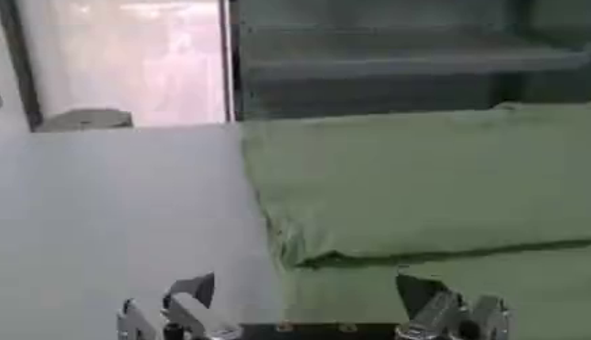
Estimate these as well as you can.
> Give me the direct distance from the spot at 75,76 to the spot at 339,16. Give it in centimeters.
92.2cm
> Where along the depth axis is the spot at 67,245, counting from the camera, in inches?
11.8in
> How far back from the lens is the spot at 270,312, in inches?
9.8in
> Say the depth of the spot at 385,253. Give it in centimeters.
29.9cm
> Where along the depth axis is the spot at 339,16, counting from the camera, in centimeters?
137.1cm
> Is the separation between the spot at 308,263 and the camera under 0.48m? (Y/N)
Y
